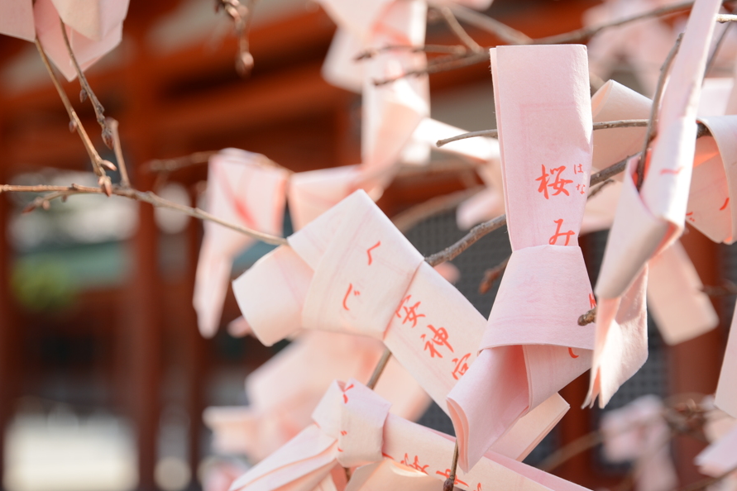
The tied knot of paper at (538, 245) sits 27.0 centimeters from the camera.
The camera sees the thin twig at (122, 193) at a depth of 28.3 centimeters.
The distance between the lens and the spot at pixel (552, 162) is 27.2 centimeters.
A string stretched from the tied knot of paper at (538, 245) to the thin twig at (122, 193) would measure 10.3 centimeters.
